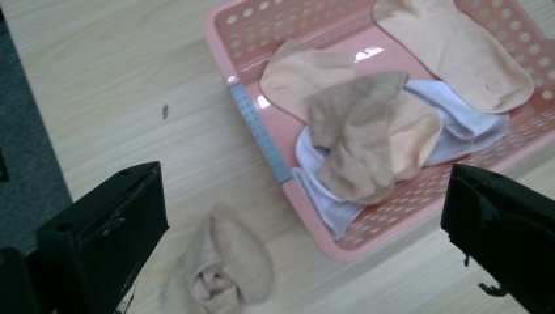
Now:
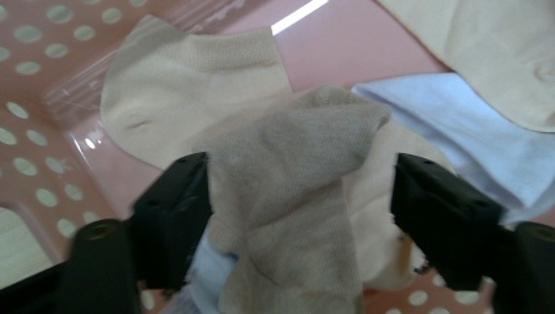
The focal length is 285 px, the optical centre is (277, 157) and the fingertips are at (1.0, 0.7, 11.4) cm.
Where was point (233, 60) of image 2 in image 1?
[329, 63]
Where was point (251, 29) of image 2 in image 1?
[339, 49]
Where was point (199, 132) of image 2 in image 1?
[309, 95]
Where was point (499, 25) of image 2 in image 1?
[465, 60]
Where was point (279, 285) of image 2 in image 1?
[354, 159]
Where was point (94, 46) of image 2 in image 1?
[264, 48]
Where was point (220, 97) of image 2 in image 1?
[321, 80]
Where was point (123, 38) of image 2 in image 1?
[278, 47]
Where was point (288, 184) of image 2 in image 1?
[366, 102]
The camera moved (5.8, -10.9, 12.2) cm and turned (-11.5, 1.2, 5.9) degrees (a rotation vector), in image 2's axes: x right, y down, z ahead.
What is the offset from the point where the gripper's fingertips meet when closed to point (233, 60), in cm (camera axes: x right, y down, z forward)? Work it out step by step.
Same point in image 1: (329, 63)
Lens distortion: small
With the camera's turn undone = (329, 63) rotated by (11.5, -1.2, -5.9) degrees = (314, -11)
Parallax in x = 314 − 233 = 81 px
Pixels from centre = 314 − 277 = 37 px
Depth = (focal length × move right − pixels from centre × move ahead) / parallax = (285 × 5.8 − 37 × 12.2) / 81 = (1653 − 451.4) / 81 = 1201.6 / 81 = 14.8 cm
Right of the camera = (x − centre x) × depth / focal length = (233 − 277) × 14.8 / 285 = -2.3 cm
Down from the camera = (y − centre y) × depth / focal length = (60 − 157) × 14.8 / 285 = -5.0 cm
Offset = (right, down, depth) − fingertips = (-2.3, -5.0, 14.8) − (1.0, 0.7, 11.4) = (-3.3, -5.7, 3.4) cm
Between the fingers? no
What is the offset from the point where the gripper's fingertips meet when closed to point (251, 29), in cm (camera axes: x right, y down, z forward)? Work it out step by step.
Same point in image 1: (339, 49)
Lens distortion: small
With the camera's turn undone = (339, 49) rotated by (11.5, -1.2, -5.9) degrees = (323, -29)
Parallax in x = 323 − 251 = 72 px
Pixels from centre = 323 − 277 = 46 px
Depth = (focal length × move right − pixels from centre × move ahead) / parallax = (285 × 5.8 − 46 × 12.2) / 72 = (1653 − 561.2) / 72 = 1091.8 / 72 = 15.2 cm
Right of the camera = (x − centre x) × depth / focal length = (251 − 277) × 15.2 / 285 = -1.4 cm
Down from the camera = (y − centre y) × depth / focal length = (29 − 157) × 15.2 / 285 = -6.8 cm
Offset = (right, down, depth) − fingertips = (-1.4, -6.8, 15.2) − (1.0, 0.7, 11.4) = (-2.4, -7.5, 3.8) cm
Between the fingers? no
